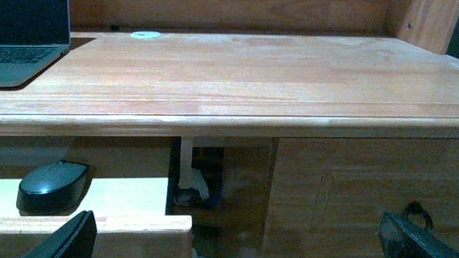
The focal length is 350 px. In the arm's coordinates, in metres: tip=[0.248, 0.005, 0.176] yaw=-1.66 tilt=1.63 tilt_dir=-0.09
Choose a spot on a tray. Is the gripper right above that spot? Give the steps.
Tray: at (129, 197)
Where the gripper would land: below the image
Offset right in the image ≈ -0.087 m
Offset up in the image ≈ 0.223 m
Image right, in the arm's axes = (cos(yaw), sin(yaw)) = (cos(-1.66), sin(-1.66)) = (-0.089, -0.996)
Image up, in the arm's axes = (-sin(yaw), cos(yaw)) = (0.996, -0.089)
Move = offset right × image right + offset up × image up = -0.087 × (-0.089, -0.996) + 0.223 × (0.996, -0.089) = (0.230, 0.067) m
Goal = tip + move = (0.248, 0.005) + (0.230, 0.067) = (0.478, 0.072) m
Length of the move = √(0.230² + 0.067²) = 0.240 m
Lined up (within 0.02 m)? 0.240 ≥ 0.02, so no
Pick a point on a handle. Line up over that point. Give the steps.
Handle: at (416, 215)
Where the gripper would land: below the image
Offset right in the image ≈ 0.262 m
Offset up in the image ≈ 0.280 m
Image right, in the arm's axes = (cos(yaw), sin(yaw)) = (cos(-1.66), sin(-1.66)) = (-0.089, -0.996)
Image up, in the arm's axes = (-sin(yaw), cos(yaw)) = (0.996, -0.089)
Move = offset right × image right + offset up × image up = 0.262 × (-0.089, -0.996) + 0.280 × (0.996, -0.089) = (0.256, -0.286) m
Goal = tip + move = (0.248, 0.005) + (0.256, -0.286) = (0.504, -0.281) m
Length of the move = √(0.256² + (-0.286)²) = 0.384 m
Lined up before moving (within 0.02 m)? 0.384 ≥ 0.02, so no
